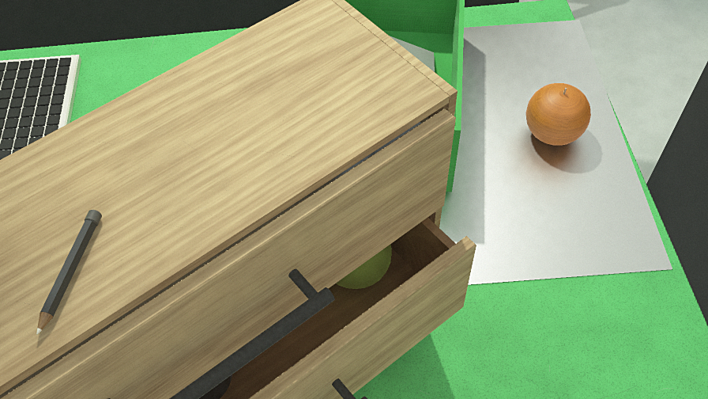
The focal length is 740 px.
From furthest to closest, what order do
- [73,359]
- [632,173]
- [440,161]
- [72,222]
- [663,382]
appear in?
[632,173], [663,382], [440,161], [72,222], [73,359]

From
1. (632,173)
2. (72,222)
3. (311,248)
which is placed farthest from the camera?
(632,173)

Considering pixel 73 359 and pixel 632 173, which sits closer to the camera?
pixel 73 359

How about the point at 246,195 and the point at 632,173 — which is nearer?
the point at 246,195

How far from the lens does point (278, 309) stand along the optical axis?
1.811ft

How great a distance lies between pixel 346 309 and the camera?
2.328ft

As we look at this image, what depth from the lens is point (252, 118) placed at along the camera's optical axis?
528 millimetres

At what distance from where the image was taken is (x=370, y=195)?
531mm

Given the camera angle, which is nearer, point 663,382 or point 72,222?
point 72,222

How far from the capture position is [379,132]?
518 millimetres

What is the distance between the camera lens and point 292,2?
1394 mm

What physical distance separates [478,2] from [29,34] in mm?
854

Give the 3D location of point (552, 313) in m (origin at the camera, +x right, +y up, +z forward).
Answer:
(0.228, -0.131, 0.852)

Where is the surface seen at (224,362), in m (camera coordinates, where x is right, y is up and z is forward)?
(-0.085, -0.106, 0.485)

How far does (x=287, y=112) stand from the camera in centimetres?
53.1

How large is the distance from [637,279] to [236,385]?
19.37 inches

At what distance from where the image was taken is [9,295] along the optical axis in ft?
1.47

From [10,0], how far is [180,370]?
105.4 cm

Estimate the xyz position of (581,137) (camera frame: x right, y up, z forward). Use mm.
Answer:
(308, 84, 1003)

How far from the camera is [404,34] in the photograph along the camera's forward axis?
1124mm

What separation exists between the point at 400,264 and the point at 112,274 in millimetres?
343

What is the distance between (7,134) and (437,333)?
0.64m

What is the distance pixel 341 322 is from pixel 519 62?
1.838 feet
